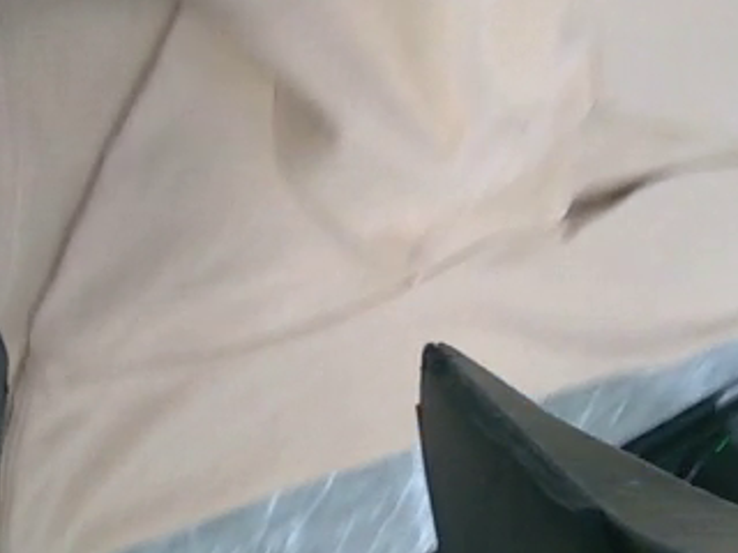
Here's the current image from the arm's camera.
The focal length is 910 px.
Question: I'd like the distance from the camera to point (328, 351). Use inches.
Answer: 13.4

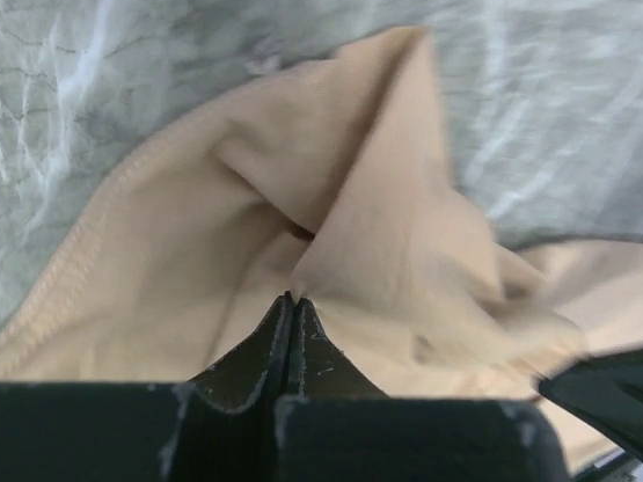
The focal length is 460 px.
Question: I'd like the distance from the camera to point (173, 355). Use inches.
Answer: 6.2

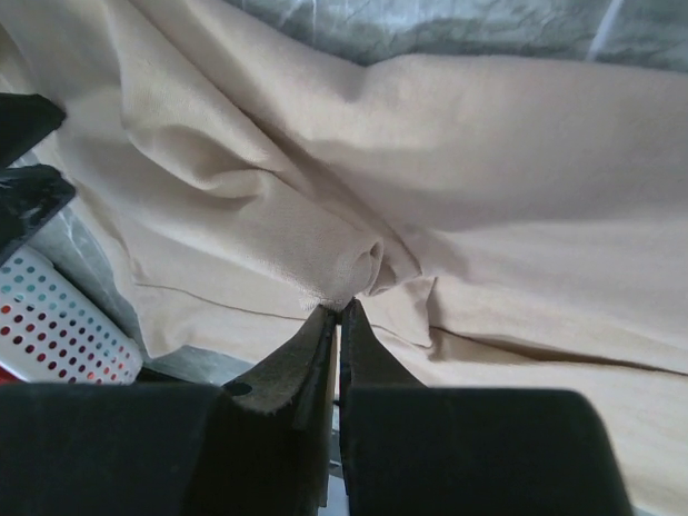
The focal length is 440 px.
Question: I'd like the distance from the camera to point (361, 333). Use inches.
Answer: 4.2

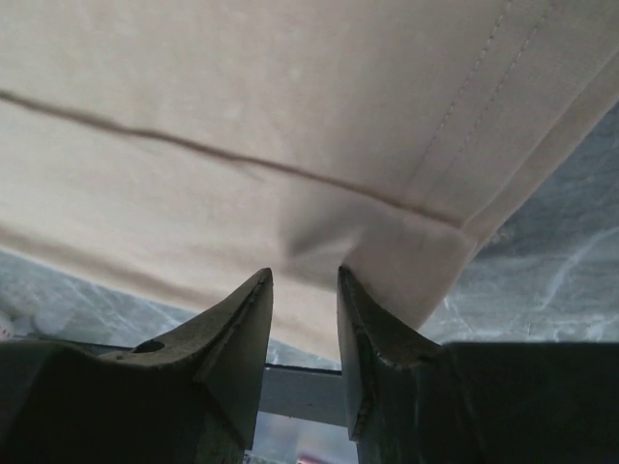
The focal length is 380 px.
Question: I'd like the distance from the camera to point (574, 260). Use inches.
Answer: 4.7

